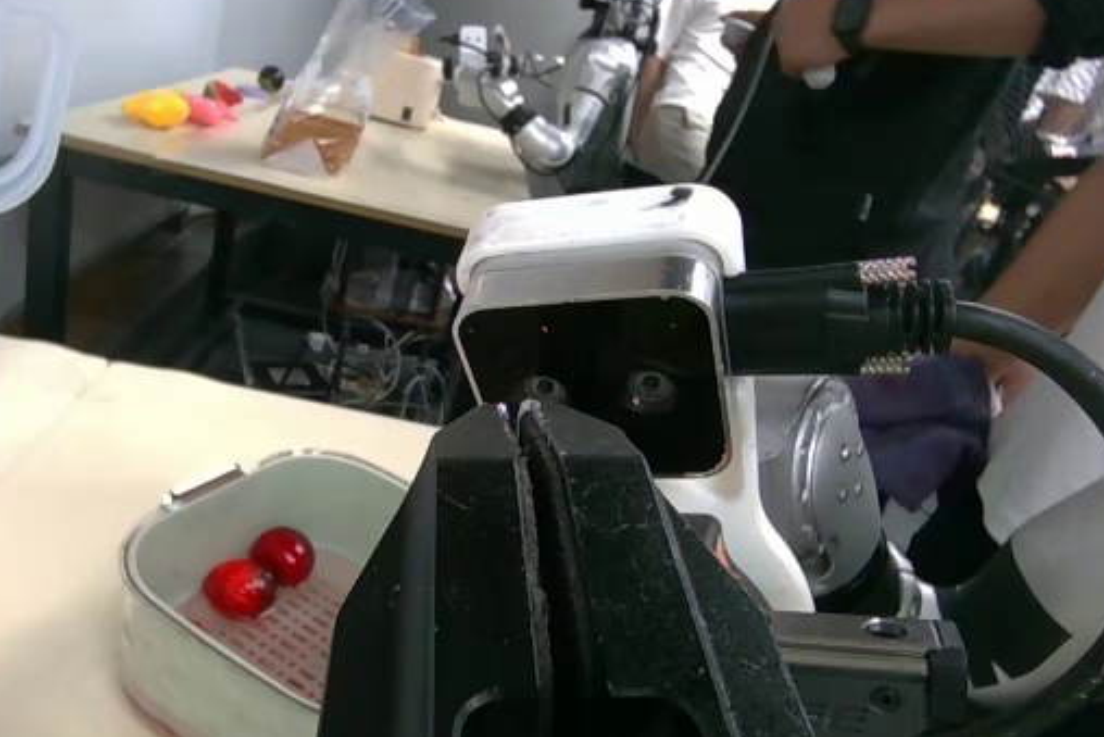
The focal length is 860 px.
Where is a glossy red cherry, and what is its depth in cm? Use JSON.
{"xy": [283, 551], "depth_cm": 41.6}
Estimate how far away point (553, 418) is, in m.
0.086
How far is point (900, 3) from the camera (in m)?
0.888
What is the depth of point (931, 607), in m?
0.281
